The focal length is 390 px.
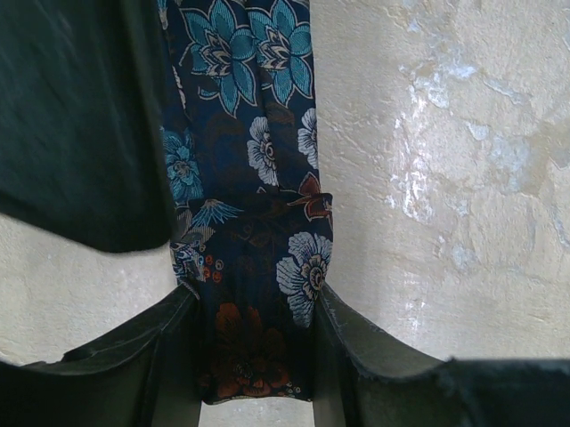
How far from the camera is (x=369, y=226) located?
0.545 feet

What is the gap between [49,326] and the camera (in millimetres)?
169

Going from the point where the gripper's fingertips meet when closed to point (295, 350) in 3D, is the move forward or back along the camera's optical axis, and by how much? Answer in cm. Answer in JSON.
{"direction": "back", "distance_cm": 2.1}

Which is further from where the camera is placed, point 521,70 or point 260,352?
point 521,70

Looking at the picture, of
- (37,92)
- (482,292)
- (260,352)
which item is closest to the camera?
(37,92)

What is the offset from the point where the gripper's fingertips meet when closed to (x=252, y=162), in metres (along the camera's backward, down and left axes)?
(-0.004, -0.045, 0.003)

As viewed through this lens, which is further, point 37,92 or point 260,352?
point 260,352

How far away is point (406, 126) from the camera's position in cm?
16.2

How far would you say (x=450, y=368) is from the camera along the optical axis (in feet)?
0.11

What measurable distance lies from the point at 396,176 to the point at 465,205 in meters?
0.03

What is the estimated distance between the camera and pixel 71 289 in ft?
0.55

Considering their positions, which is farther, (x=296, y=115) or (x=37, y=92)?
(x=296, y=115)

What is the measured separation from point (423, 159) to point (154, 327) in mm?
126

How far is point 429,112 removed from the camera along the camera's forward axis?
0.16 meters

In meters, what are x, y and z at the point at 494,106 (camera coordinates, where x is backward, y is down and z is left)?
(-0.161, -0.045, -0.088)

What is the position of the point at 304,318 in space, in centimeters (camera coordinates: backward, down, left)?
(-12.6, 3.4, -0.6)

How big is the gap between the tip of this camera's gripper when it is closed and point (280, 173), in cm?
4.2

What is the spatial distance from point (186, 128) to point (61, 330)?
4.22 inches

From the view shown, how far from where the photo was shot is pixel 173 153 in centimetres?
15.4

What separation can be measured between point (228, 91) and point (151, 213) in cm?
9.8

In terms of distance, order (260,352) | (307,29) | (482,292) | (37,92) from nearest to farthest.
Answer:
(37,92) < (260,352) < (307,29) < (482,292)

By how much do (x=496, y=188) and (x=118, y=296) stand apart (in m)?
0.17

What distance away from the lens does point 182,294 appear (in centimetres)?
11.4

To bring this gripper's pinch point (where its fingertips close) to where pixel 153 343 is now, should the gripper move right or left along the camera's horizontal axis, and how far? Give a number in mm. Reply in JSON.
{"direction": "left", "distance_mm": 17}

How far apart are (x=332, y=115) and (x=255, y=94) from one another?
0.110ft

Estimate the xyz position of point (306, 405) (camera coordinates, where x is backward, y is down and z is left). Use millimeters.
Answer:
(-175, 88, -10)

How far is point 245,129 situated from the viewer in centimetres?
15.1
